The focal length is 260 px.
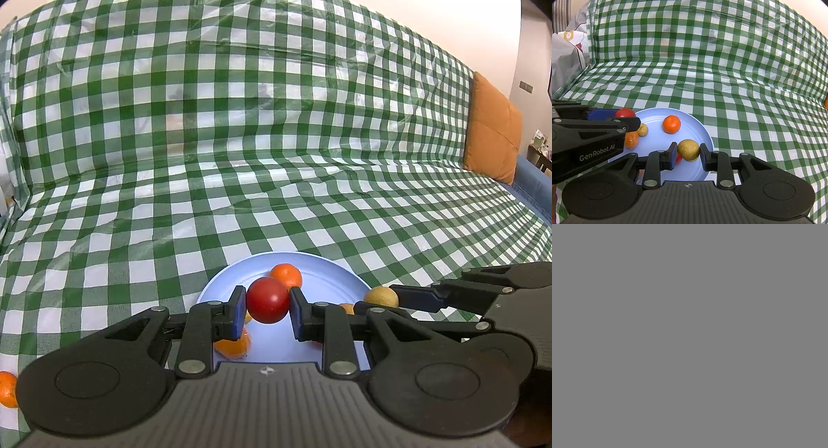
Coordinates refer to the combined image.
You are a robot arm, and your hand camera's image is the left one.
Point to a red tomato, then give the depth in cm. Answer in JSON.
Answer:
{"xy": [268, 304], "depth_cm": 13.8}

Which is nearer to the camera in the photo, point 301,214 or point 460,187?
point 301,214

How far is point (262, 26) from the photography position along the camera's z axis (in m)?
0.396

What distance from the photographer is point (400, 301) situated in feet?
0.588

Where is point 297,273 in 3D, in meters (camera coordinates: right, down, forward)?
(0.030, 0.047, 0.273)

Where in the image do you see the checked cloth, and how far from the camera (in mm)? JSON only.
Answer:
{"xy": [172, 172], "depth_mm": 445}

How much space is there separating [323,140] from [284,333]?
46.9 cm

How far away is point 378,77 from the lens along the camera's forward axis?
0.530 meters

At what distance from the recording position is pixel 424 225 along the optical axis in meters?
0.423

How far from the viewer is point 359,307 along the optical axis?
0.177 m

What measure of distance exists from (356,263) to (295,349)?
160 mm

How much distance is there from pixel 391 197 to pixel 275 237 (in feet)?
0.967

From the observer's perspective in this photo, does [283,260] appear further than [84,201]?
No

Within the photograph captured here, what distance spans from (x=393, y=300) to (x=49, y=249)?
1.353ft

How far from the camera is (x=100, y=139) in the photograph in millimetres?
380

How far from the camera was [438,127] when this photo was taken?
0.672 m

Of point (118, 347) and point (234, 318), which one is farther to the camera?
point (234, 318)

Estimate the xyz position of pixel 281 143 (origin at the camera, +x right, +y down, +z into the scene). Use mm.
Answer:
(28, -191, 541)

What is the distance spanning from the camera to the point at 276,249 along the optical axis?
0.334 m
